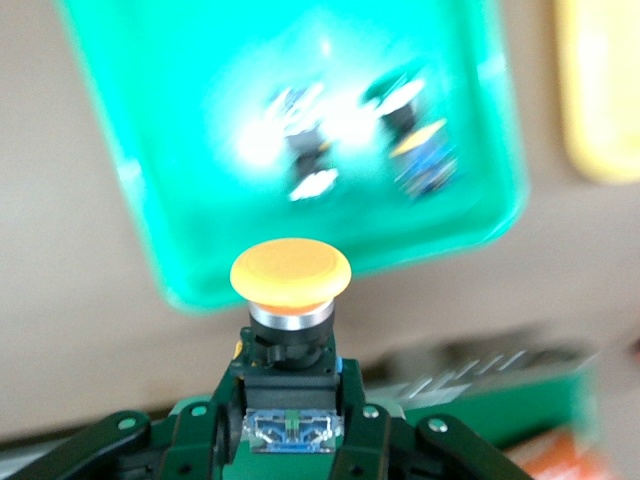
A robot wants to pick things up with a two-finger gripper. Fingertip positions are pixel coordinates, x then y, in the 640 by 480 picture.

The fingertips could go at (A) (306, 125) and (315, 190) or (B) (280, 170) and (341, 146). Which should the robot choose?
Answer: B

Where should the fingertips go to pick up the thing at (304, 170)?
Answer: [[273, 154], [342, 133]]

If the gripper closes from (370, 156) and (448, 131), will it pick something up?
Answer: Yes

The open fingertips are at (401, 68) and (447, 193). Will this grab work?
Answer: Yes

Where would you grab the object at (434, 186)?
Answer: [[370, 155], [443, 126]]

